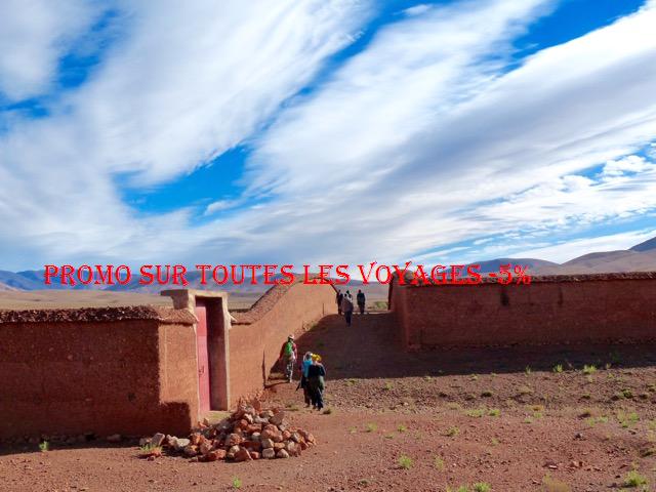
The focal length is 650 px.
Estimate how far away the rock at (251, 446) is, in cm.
1060.2
